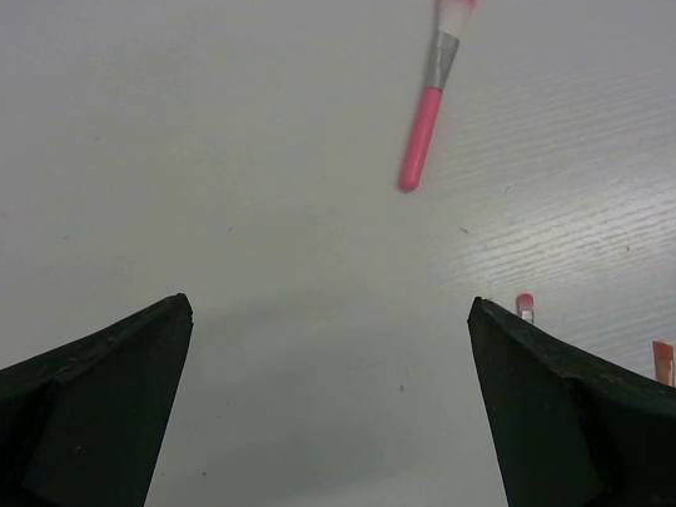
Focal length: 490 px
The z-distance from the camera to the surface at (538, 80) is 27.2 cm.
When the surface at (43, 223) and the surface at (655, 268) are compared by camera distance, the farther is the surface at (43, 223).
The image puts the surface at (485, 140) at a depth of 27.4 cm.
The distance separating the surface at (43, 223) and the surface at (331, 138) is roughly 18.7 cm.
Judging by eye, the surface at (331, 138) is 28.6 cm from the camera.
A straight line from the surface at (485, 140) to the surface at (568, 6) would be 9.2 cm long.
From where the picture was taken, the surface at (568, 6) is about 27.3 cm away.
The surface at (538, 80) lies at a distance from the surface at (655, 268) of about 12.1 cm.
